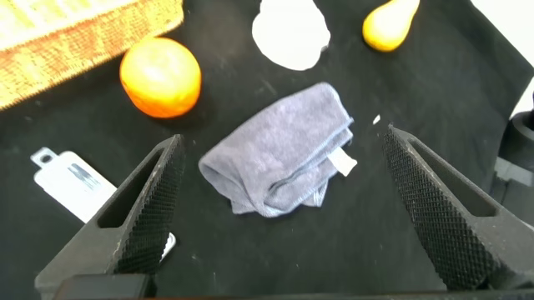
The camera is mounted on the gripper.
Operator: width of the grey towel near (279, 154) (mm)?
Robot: Probably around 121mm.
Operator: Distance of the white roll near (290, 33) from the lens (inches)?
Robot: Roughly 14.1in.
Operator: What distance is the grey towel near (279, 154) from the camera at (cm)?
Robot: Estimated at 28.7cm.
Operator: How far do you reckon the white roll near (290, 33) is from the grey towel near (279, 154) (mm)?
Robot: About 175mm.
